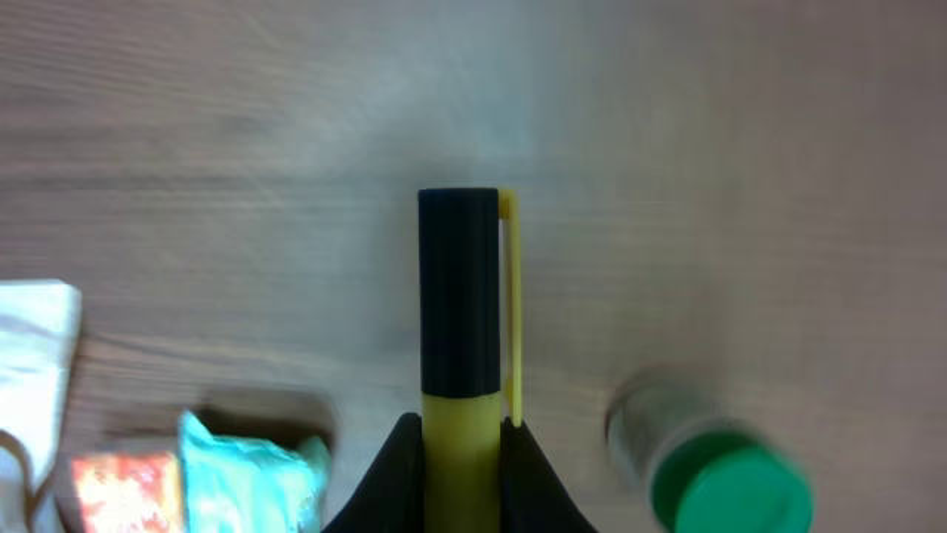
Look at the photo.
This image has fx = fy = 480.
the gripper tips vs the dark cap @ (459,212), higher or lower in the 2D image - lower
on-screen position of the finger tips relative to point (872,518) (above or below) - above
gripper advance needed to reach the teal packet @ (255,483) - 10.4cm
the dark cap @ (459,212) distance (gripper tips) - 4.7cm
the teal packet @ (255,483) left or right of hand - left
